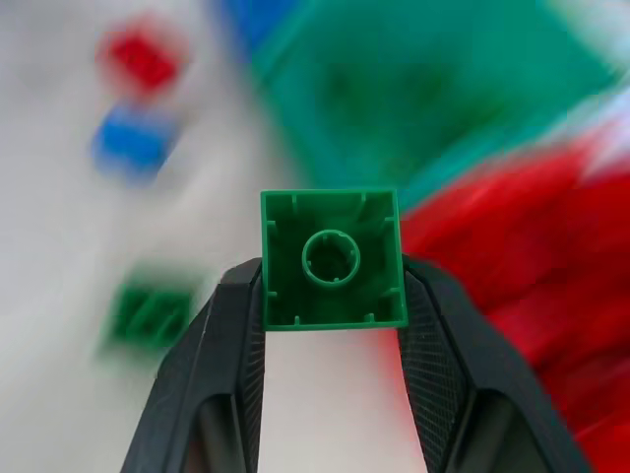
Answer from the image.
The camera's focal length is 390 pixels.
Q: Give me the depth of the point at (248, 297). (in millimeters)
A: 74 millimeters
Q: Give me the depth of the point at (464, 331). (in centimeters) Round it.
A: 6 centimeters
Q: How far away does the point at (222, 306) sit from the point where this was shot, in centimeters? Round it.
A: 7 centimeters
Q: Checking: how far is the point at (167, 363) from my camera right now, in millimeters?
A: 64 millimeters
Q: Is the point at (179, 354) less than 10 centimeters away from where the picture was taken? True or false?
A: true
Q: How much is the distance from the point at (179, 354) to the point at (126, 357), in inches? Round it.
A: 5 inches
